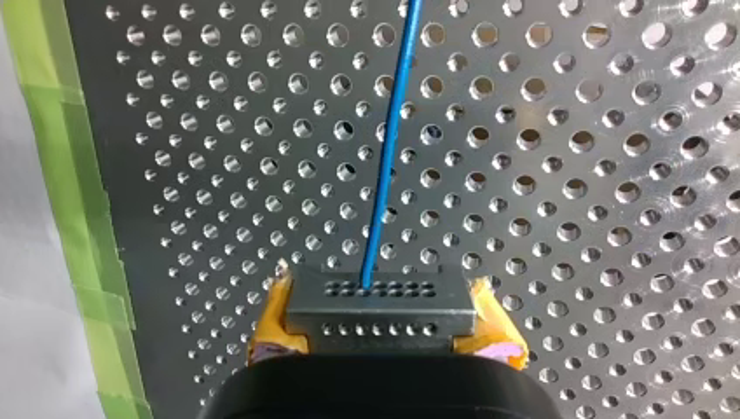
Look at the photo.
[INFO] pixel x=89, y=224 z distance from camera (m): 0.309
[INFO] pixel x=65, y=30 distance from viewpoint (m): 0.256
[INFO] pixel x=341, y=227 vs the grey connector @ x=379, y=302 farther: pixel x=341, y=227
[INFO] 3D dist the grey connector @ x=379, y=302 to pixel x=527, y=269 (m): 0.145
